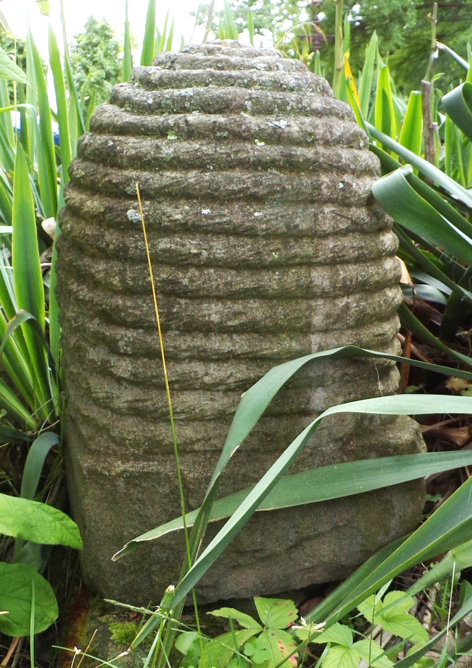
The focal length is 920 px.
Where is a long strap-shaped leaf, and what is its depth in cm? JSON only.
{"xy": [29, 276], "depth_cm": 96.4}
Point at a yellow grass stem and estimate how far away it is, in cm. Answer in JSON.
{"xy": [169, 400], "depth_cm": 78.7}
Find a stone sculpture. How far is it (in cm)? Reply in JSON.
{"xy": [226, 318], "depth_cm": 79.8}
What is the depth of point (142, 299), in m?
0.795
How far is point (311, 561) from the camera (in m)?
0.877
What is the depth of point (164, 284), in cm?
78.8
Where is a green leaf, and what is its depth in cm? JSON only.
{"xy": [44, 136], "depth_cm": 108.4}
